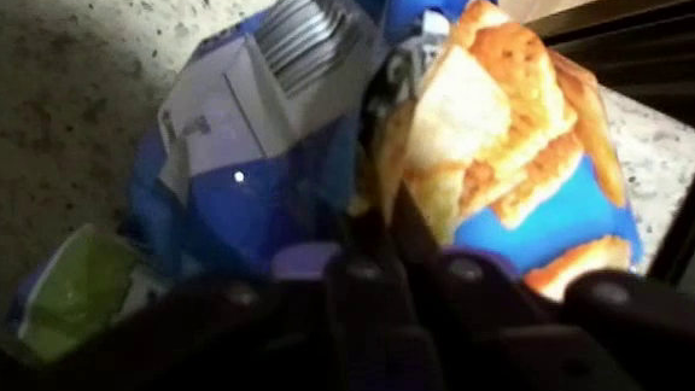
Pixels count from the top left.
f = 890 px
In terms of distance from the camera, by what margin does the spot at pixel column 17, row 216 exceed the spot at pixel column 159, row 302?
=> 18.3 centimetres
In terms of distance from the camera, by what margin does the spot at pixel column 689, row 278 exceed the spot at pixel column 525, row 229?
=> 14.7 centimetres
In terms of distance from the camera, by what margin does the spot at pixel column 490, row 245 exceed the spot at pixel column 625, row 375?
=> 5.5 centimetres
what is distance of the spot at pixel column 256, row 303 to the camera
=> 11.9 centimetres
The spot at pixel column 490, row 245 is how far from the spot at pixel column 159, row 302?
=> 6.5 centimetres
